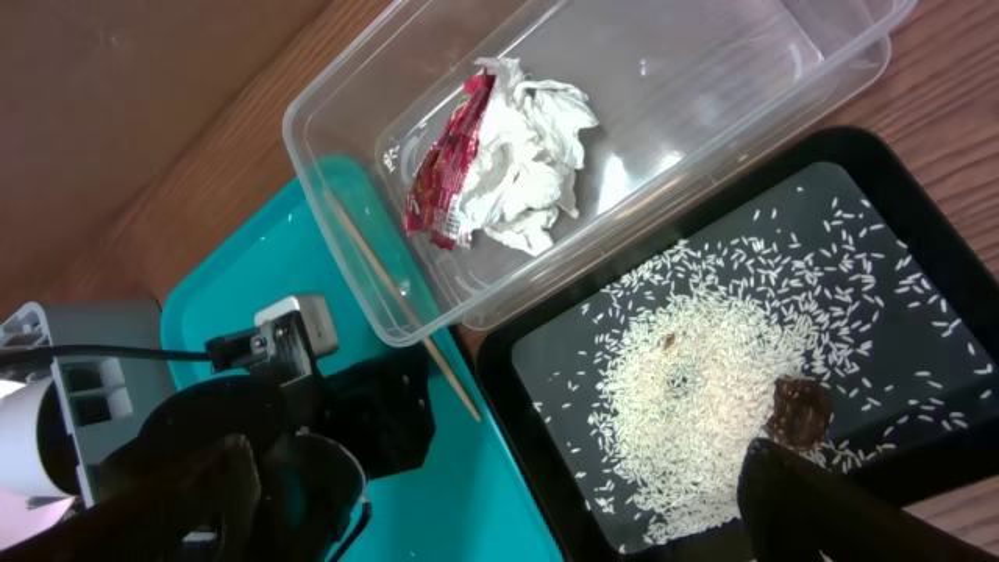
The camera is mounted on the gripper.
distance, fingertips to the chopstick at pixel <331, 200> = 27.8 cm
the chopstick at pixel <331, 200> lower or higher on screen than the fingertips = higher
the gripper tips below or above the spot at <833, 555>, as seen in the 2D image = above
